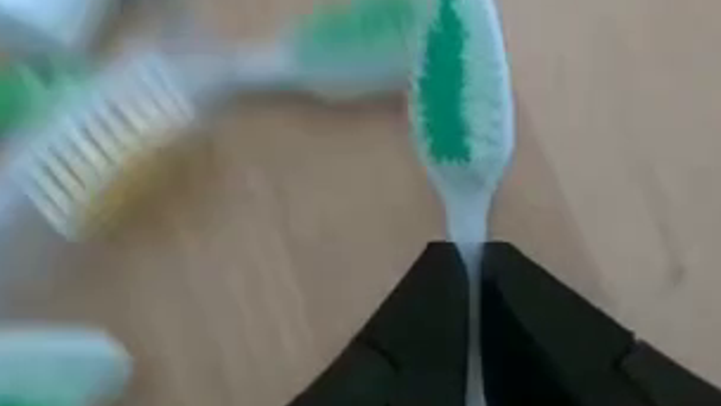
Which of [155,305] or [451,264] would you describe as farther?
[155,305]

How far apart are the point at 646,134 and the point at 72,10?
100 mm

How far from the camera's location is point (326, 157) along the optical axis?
133mm

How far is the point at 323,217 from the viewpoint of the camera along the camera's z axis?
130 millimetres

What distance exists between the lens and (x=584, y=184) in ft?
0.426

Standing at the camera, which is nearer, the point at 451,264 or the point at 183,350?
the point at 451,264

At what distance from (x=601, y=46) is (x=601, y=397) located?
0.290 feet

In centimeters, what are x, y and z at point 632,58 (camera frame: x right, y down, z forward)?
(4.9, -2.6, 13.5)

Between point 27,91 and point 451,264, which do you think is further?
point 27,91

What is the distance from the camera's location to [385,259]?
12.8 cm

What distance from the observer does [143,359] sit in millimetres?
125

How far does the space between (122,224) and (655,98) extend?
0.095 m

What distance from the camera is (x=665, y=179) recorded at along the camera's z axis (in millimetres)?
129

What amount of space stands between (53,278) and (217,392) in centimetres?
3.3

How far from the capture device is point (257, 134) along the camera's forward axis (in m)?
0.135

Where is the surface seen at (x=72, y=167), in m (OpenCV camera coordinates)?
(-0.047, -0.006, 0.127)

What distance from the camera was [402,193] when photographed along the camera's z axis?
0.131m

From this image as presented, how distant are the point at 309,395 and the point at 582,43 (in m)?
0.095

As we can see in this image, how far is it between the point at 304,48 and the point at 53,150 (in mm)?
45

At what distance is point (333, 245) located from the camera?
0.129 metres

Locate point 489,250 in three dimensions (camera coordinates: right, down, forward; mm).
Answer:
(17, 6, 102)
